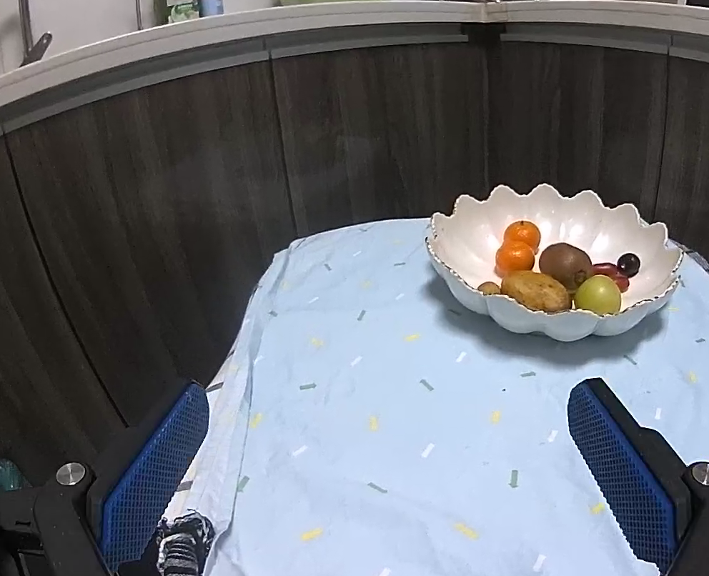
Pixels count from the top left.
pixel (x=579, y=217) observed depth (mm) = 511
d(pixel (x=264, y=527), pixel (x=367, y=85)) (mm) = 633
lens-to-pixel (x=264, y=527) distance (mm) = 259
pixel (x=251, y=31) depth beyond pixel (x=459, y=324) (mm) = 82
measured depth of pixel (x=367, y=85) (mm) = 657
